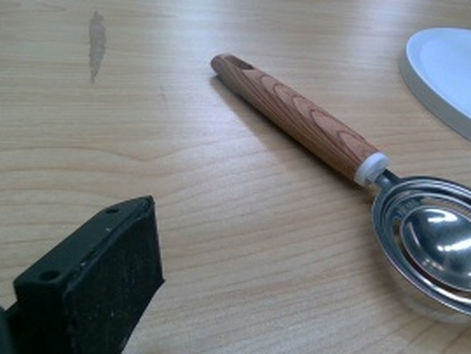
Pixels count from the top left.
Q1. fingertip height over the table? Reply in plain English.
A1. The tips are 0.038 m up.

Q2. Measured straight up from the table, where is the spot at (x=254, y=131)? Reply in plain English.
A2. It's 0.000 m up.

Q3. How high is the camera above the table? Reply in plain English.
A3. It's 0.116 m up.

